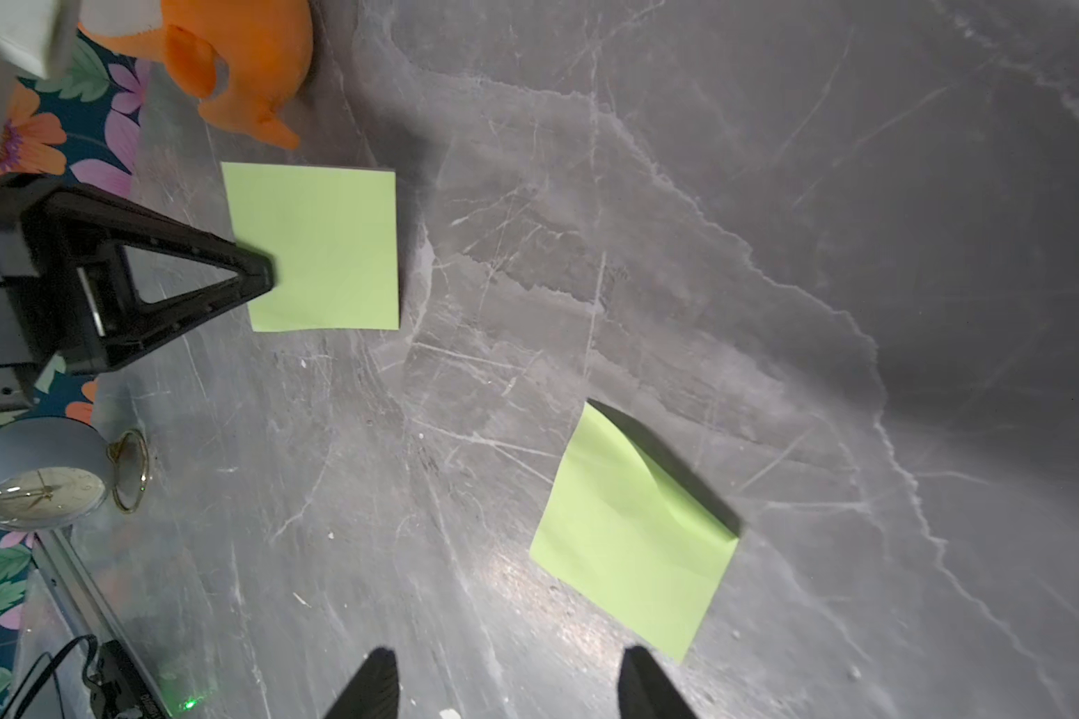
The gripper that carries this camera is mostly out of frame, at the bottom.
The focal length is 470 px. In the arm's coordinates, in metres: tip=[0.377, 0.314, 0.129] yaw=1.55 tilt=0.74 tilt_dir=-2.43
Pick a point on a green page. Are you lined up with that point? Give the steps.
Green page: at (313, 216)
Spot straight below the gripper: (640, 556)
Gap right in the picture ≈ -0.139 m
Gap up in the picture ≈ 0.142 m
Picture right, in the arm's axes = (cos(yaw), sin(yaw)) = (cos(1.55), sin(1.55)) = (0.021, 1.000)
Picture up, in the arm's axes = (-sin(yaw), cos(yaw)) = (-1.000, 0.021)
Move = gap right × picture right + gap up × picture up = -0.139 × (0.021, 1.000) + 0.142 × (-1.000, 0.021) = (-0.145, -0.136) m
Goal = tip + move = (0.377, 0.314) + (-0.145, -0.136) = (0.232, 0.178) m
Length of the move = √((-0.145)² + (-0.136)²) = 0.199 m
Lined up (within 0.02 m)? 0.199 ≥ 0.02, so no
